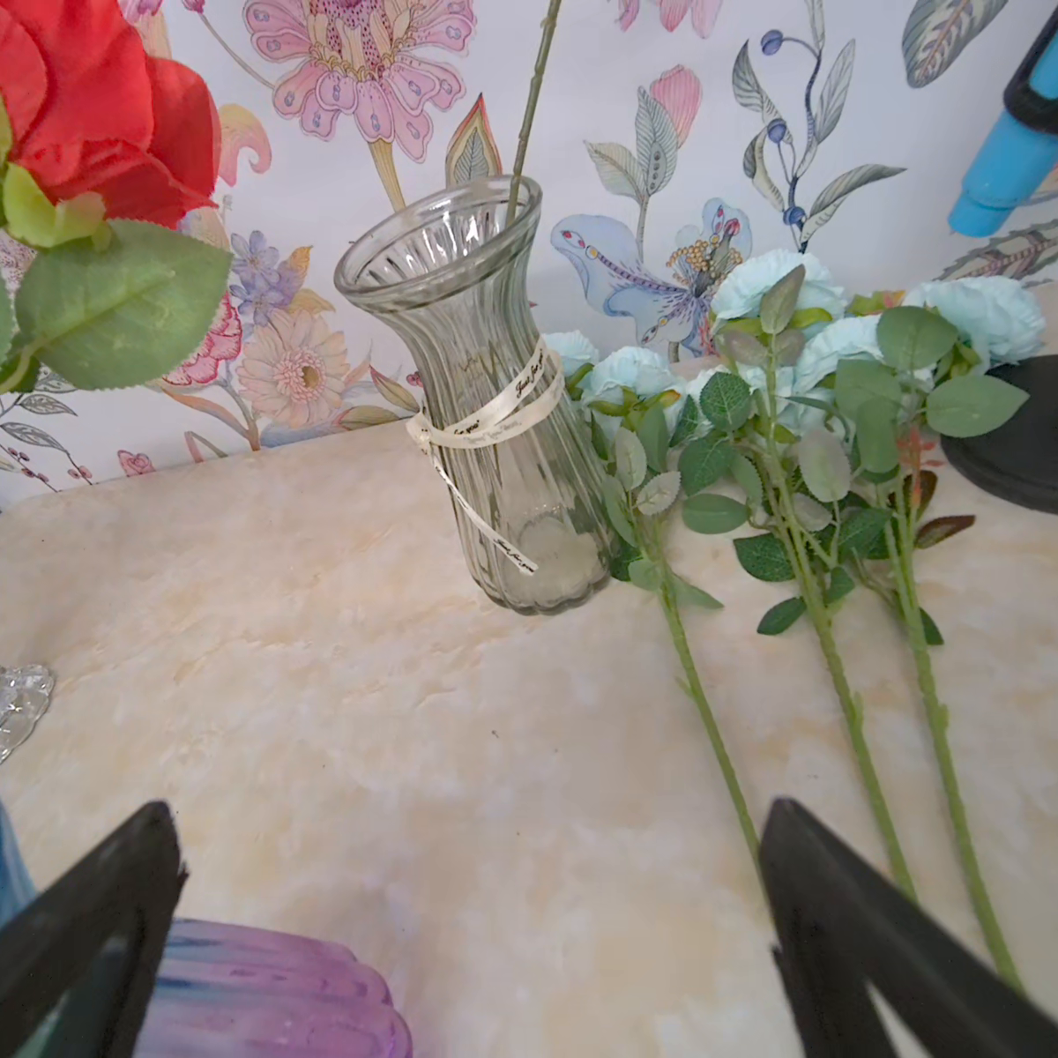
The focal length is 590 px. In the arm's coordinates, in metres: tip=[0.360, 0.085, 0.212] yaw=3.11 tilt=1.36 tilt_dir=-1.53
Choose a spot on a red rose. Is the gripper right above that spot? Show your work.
Red rose: pixel (113, 112)
Spot straight below the gripper: below the image
Offset right in the image ~ -0.064 m
Offset up in the image ~ 0.141 m
Image right, in the arm's axes = (cos(yaw), sin(yaw)) = (cos(3.11), sin(3.11)) = (-1.000, 0.032)
Image up, in the arm's axes = (-sin(yaw), cos(yaw)) = (-0.032, -1.000)
Move = offset right * image right + offset up * image up = -0.064 * (-1.000, 0.032) + 0.141 * (-0.032, -1.000) = (0.059, -0.143) m
New position = tip + move = (0.360, 0.085) + (0.059, -0.143) = (0.419, -0.058) m
Length of the move = sqrt(0.059**2 + (-0.143)**2) = 0.155 m
Lined up (within 0.02 m)? 0.155 >= 0.02, so no
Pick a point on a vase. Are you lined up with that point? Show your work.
Vase: pixel (448, 302)
Spot straight below the gripper: below the image
Offset right in the image ~ -0.006 m
Offset up in the image ~ 0.194 m
Image right, in the arm's axes = (cos(yaw), sin(yaw)) = (cos(3.11), sin(3.11)) = (-1.000, 0.032)
Image up, in the arm's axes = (-sin(yaw), cos(yaw)) = (-0.032, -1.000)
Move = offset right * image right + offset up * image up = -0.006 * (-1.000, 0.032) + 0.194 * (-0.032, -1.000) = (0.000, -0.194) m
New position = tip + move = (0.360, 0.085) + (0.000, -0.194) = (0.360, -0.109) m
Length of the move = sqrt(0.000**2 + (-0.194)**2) = 0.194 m
Lined up (within 0.02 m)? 0.194 >= 0.02, so no
